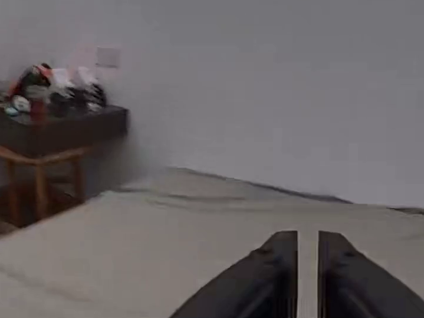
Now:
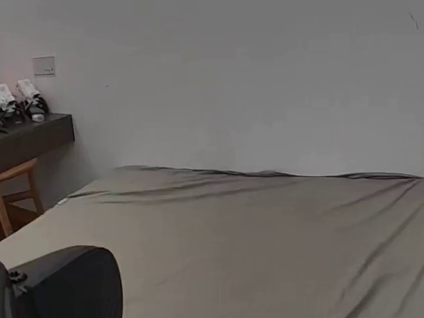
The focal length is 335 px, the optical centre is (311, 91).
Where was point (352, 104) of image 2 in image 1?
[416, 137]
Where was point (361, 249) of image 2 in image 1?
[411, 286]
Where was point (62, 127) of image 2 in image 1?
[117, 119]
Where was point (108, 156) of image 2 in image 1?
[161, 155]
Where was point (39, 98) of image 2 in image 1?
[97, 88]
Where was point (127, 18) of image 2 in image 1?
[198, 22]
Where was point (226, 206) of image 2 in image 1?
[277, 224]
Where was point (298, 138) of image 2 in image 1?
[357, 165]
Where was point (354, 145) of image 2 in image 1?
[412, 179]
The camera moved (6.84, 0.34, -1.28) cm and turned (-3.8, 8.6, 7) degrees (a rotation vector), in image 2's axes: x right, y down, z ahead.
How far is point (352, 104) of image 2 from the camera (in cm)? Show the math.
Match in image 1: (416, 137)
Lens distortion: too large to triangulate
Depth ≈ 133.8 cm
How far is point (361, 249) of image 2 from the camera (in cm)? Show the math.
Match in image 1: (411, 286)
Lens distortion: too large to triangulate
Depth ≈ 84.8 cm
